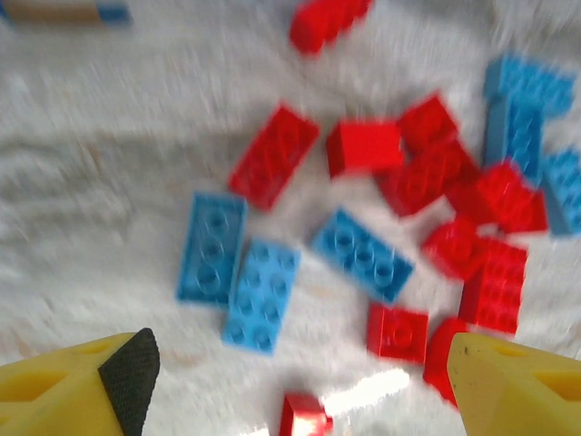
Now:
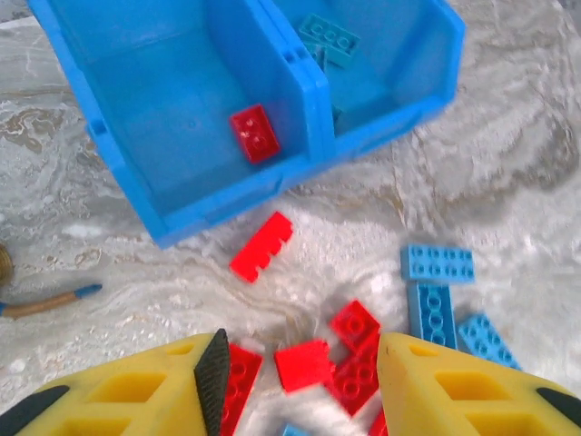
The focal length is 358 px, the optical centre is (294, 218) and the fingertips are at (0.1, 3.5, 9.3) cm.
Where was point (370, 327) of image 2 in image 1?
[447, 129]
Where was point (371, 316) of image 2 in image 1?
[450, 118]
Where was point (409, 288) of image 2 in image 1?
[493, 107]
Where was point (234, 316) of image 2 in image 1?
[287, 91]
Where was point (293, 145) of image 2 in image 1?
out of view
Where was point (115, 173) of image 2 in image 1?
out of view
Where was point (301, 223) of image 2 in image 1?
[379, 5]
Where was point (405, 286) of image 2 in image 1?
[486, 105]
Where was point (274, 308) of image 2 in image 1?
[334, 91]
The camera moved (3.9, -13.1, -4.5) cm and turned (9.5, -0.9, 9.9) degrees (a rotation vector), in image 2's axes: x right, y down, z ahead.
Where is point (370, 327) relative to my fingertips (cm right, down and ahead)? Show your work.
Match in image 1: (447, 129)
Lens distortion: small
Without the rotation = (447, 129) rotated by (-9.5, 0.9, -9.9) degrees = (436, 165)
Parallax in y = 165 - 327 = -162 px
Pixels from centre = 165 - 218 = -53 px
Depth = (focal length * move down - pixels from centre * move ahead) / parallax = (358 * (-13.1) - (-53) * (-4.5)) / (-162) = (-4689.8 - 238.5) / (-162) = -4928.3 / (-162) = 30.4 cm
Right of the camera = (x - centre x) * depth / focal length = (370 - 294) * 30.4 / 358 = 6.5 cm
Down from the camera = (y - centre y) * depth / focal length = (327 - 218) * 30.4 / 358 = 9.3 cm
From the fingertips = (right, down, depth) - fingertips = (6.5, 9.3, 30.4) - (0.1, 3.5, 9.3) = (6.4, 5.8, 21.1) cm
Is that point where the fingertips would close? no
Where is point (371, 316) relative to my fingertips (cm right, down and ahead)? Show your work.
Match in image 1: (450, 118)
Lens distortion: small
Without the rotation = (450, 118) rotated by (-9.5, 0.9, -9.9) degrees = (437, 154)
Parallax in y = 154 - 316 = -162 px
Pixels from centre = 154 - 218 = -64 px
Depth = (focal length * move down - pixels from centre * move ahead) / parallax = (358 * (-13.1) - (-64) * (-4.5)) / (-162) = (-4689.8 - 288) / (-162) = -4977.8 / (-162) = 30.7 cm
Right of the camera = (x - centre x) * depth / focal length = (371 - 294) * 30.7 / 358 = 6.6 cm
Down from the camera = (y - centre y) * depth / focal length = (316 - 218) * 30.7 / 358 = 8.4 cm
From the fingertips = (right, down, depth) - fingertips = (6.6, 8.4, 30.7) - (0.1, 3.5, 9.3) = (6.5, 4.9, 21.4) cm
Is that point where the fingertips would close? no
